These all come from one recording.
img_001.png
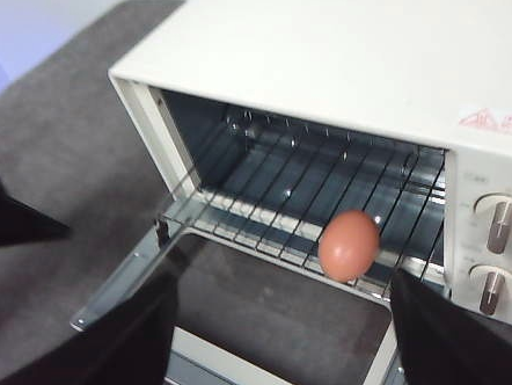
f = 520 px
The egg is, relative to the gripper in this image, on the right.
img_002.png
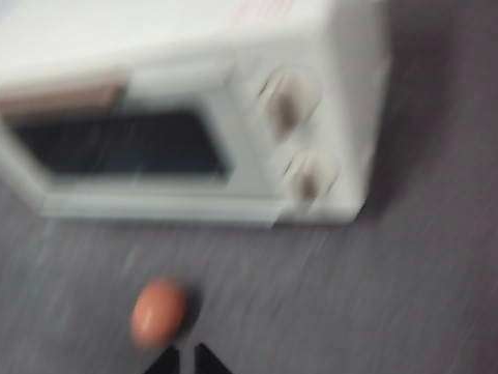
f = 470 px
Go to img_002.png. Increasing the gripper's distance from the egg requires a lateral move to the right.
